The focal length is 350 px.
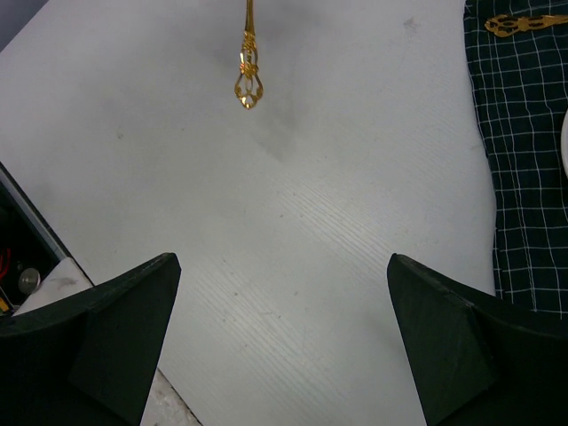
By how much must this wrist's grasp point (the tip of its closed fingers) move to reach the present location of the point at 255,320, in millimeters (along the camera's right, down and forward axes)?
(-25, 83, 182)

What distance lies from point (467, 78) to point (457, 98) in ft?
0.078

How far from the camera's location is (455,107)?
0.335 m

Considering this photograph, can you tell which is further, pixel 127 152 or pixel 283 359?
pixel 127 152

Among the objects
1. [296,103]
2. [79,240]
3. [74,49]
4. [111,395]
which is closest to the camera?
[111,395]

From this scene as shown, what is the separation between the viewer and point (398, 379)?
29.0 cm

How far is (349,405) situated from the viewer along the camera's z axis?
0.294 meters

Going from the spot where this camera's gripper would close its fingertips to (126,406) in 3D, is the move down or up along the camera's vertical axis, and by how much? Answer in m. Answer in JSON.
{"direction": "down", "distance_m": 0.036}

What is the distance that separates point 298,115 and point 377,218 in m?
0.138

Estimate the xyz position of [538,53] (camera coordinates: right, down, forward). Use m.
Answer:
(0.241, -0.148, 0.324)

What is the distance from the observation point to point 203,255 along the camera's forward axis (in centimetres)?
36.0

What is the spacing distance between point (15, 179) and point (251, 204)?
32.9 cm

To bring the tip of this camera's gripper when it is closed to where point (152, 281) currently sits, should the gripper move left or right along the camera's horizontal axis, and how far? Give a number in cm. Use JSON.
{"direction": "left", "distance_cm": 4.5}

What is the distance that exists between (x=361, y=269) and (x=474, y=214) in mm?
110

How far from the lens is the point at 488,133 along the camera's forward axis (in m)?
0.314

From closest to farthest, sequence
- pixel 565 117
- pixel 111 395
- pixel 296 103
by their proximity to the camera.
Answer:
pixel 111 395, pixel 565 117, pixel 296 103

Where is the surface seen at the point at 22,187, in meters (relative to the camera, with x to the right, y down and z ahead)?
(-0.331, -0.031, 0.443)

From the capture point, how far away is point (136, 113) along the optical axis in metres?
0.429

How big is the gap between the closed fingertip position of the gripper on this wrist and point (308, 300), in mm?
187

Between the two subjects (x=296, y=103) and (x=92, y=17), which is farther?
(x=92, y=17)

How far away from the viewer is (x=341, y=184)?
1.127 ft

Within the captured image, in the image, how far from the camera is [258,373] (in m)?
0.318

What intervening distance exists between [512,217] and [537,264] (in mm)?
42

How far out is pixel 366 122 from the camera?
1.157 feet

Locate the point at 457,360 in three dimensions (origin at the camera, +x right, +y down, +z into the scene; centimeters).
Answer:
(4.5, 3.8, 8.8)

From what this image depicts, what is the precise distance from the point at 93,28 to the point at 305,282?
0.461 meters
